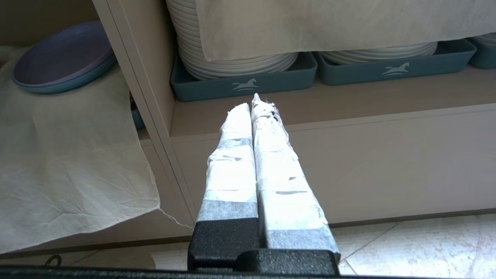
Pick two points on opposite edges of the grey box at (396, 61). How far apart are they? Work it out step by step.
Actual span ≈ 26.6 cm
Edge pixels: (317, 69), (472, 55)
Span in the image = √((472 − 317)² + (69 − 55)²) = 156 px
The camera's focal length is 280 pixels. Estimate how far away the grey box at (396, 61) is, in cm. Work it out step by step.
Distance from the camera = focal length × actual span / span in the image = 280 × 26.6 / 156 = 47.7 cm
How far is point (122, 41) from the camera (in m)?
0.335
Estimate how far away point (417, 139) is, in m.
0.482
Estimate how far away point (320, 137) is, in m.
0.461
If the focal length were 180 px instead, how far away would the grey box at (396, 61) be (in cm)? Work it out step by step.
Distance from the camera = focal length × actual span / span in the image = 180 × 26.6 / 156 = 30.7 cm
